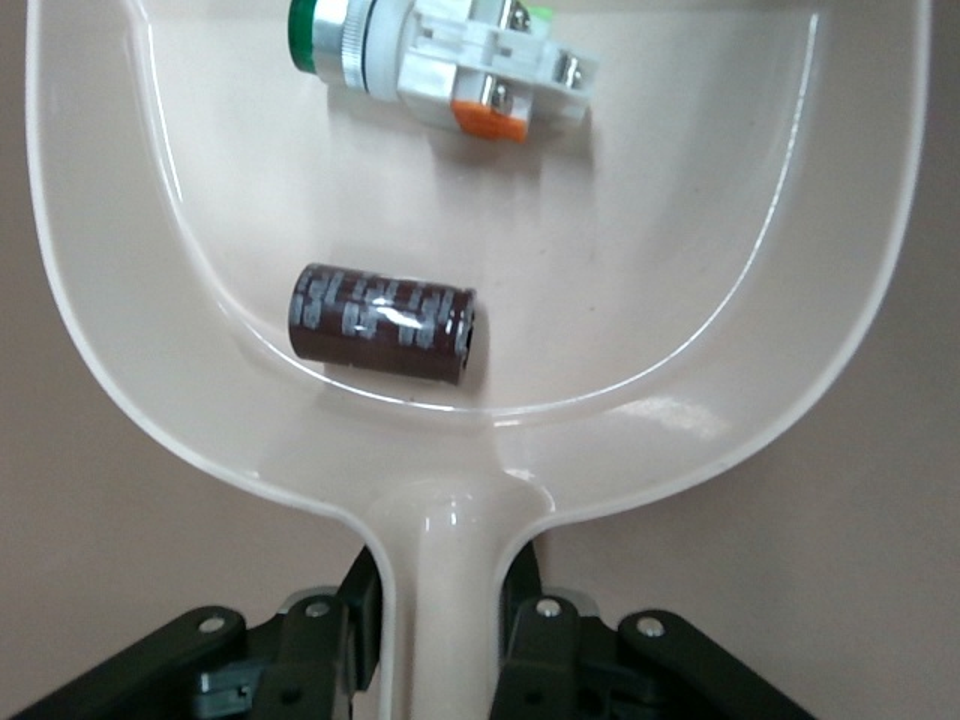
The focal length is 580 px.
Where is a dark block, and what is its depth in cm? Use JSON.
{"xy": [386, 321], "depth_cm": 18.5}
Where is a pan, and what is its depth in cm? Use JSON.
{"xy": [630, 270], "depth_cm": 19.7}
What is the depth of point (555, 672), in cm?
9.1
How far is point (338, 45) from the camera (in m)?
0.17
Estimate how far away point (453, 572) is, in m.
0.14
